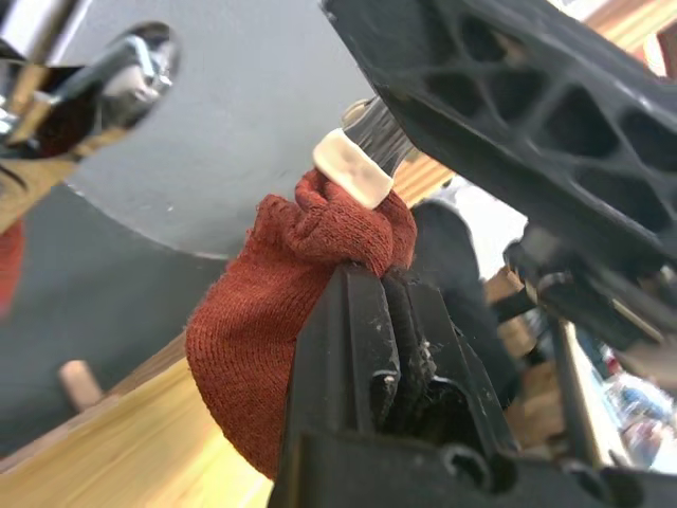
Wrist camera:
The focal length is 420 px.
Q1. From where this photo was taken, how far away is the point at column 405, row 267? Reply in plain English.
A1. 105 millimeters, roughly.

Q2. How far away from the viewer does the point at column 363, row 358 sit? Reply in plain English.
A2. Around 62 millimeters.

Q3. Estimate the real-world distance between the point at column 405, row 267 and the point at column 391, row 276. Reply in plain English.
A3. About 16 millimeters apart.

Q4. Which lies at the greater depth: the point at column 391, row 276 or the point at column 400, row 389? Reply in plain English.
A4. Farther: the point at column 391, row 276

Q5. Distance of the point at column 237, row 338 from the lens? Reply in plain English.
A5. The depth is 96 millimeters.

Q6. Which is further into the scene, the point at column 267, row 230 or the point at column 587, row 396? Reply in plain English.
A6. The point at column 587, row 396.

